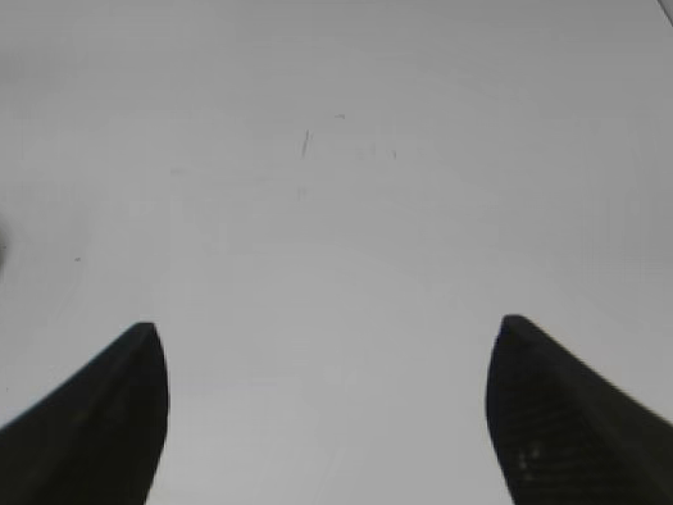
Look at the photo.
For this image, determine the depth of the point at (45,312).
Its depth is about 381 mm.
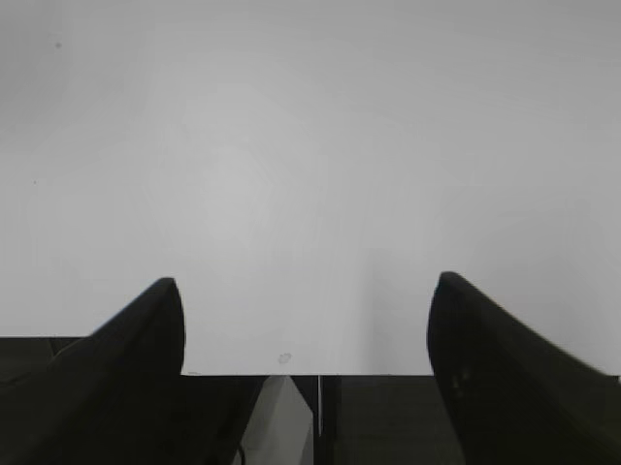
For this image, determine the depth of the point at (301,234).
Its depth is about 295 mm.
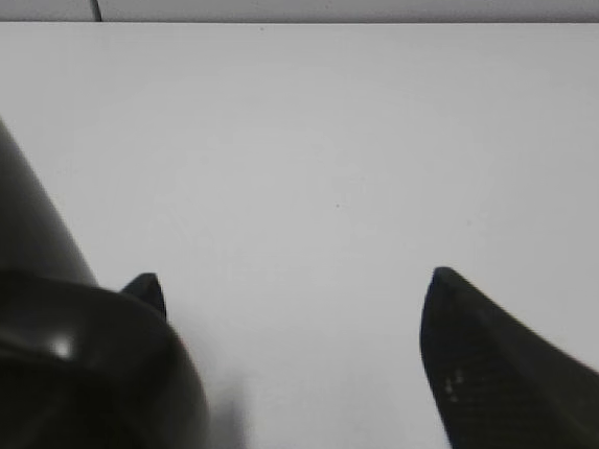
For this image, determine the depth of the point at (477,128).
Its depth is about 232 mm.
